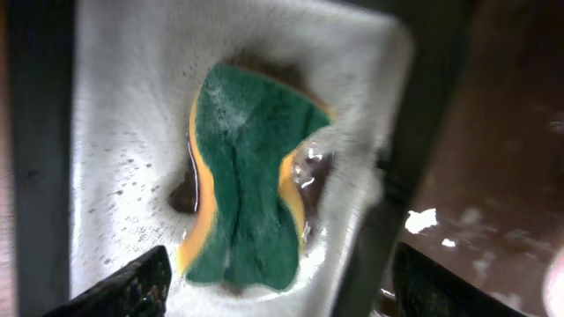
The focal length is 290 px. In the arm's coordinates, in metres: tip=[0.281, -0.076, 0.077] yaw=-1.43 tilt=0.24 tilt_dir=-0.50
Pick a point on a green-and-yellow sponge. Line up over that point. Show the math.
Green-and-yellow sponge: at (247, 176)
Where the gripper would land: (266, 199)
Offset right in the image ~ -0.009 m
Offset up in the image ~ 0.012 m
Image right, in the arm's axes = (cos(yaw), sin(yaw)) = (cos(-1.43), sin(-1.43)) = (0.140, -0.990)
Image up, in the arm's axes = (-sin(yaw), cos(yaw)) = (0.990, 0.140)
Move = offset right * image right + offset up * image up = -0.009 * (0.140, -0.990) + 0.012 * (0.990, 0.140) = (0.011, 0.011) m
Goal = tip + move = (0.281, -0.076) + (0.011, 0.011) = (0.292, -0.065) m
Length of the move = sqrt(0.011**2 + 0.011**2) = 0.016 m
Lined up to begin with (within 0.02 m)? 0.016 < 0.02, so yes
